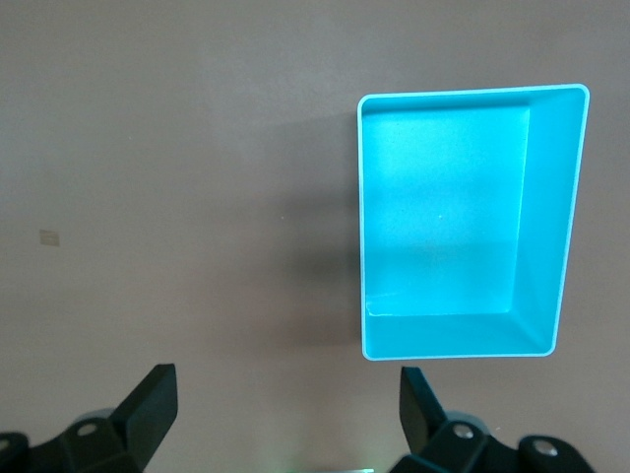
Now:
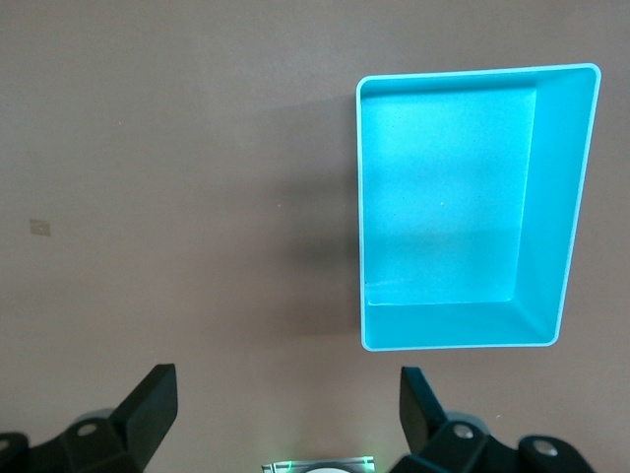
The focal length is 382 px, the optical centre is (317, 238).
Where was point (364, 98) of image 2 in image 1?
[365, 115]
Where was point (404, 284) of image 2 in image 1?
[403, 295]
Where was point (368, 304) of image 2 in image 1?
[369, 315]
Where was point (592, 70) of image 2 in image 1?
[581, 90]
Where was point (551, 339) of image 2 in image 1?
[549, 349]
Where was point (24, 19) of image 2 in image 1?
[42, 40]
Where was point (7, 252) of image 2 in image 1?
[16, 262]
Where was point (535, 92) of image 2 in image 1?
[528, 110]
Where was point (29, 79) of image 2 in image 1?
[44, 96]
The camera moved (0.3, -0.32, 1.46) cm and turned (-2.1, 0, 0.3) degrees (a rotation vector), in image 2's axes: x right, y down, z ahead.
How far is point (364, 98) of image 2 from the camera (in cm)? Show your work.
Match in image 1: (365, 115)
Lens distortion: small
Without the rotation = (365, 115) rotated by (2.1, 0, -0.3) degrees = (365, 99)
Disparity in x = 365 - 364 = 1 px, too small to triangulate
Depth: about 48.1 cm
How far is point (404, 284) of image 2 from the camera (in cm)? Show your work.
Match in image 1: (403, 295)
Lens distortion: small
Without the rotation = (403, 295) rotated by (2.1, 0, -0.3) degrees = (403, 280)
Disparity in y = 280 - 284 = -4 px, too small to triangulate
Depth: about 55.7 cm
